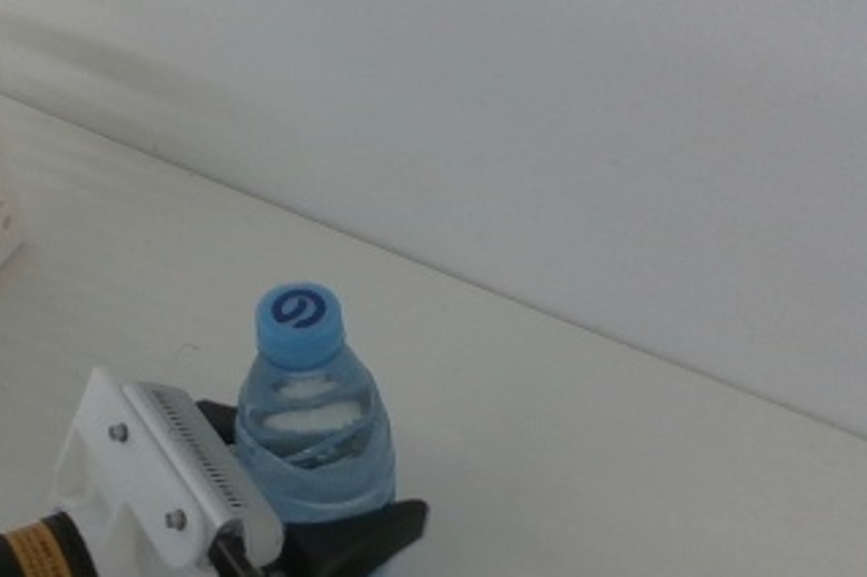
Before I do anything, I need to know how wide the bottle seen at column 310, row 410 is. Use m.
=> Around 0.053 m across.
So how far away from us is the bottle seen at column 310, row 410 in this picture (m)?
=> 0.449 m from the camera.
